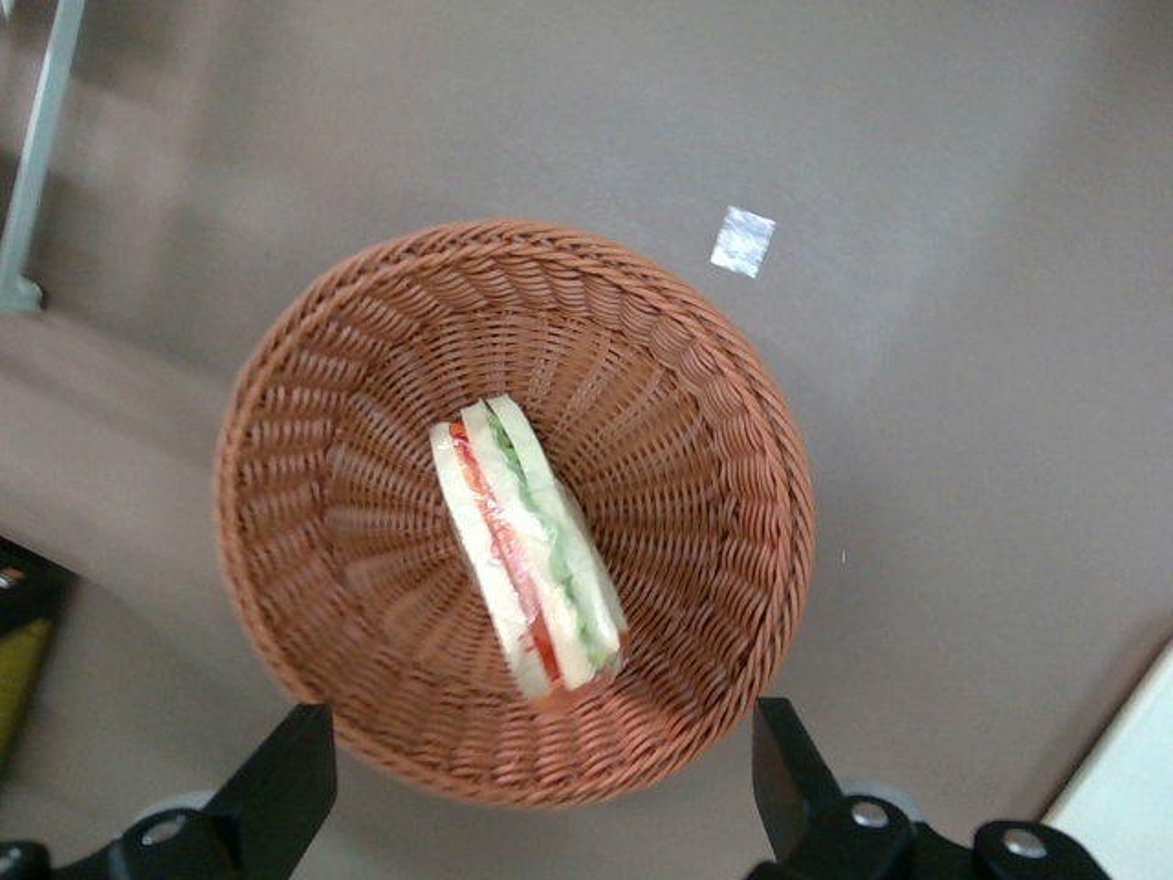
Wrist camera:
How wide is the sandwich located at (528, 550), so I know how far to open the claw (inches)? 2.0 in
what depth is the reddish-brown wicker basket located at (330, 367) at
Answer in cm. 35.8 cm
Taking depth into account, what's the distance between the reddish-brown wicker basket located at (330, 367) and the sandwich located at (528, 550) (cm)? 14.7 cm
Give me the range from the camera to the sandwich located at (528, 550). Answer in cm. 30.1 cm
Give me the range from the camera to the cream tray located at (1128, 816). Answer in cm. 39.7 cm
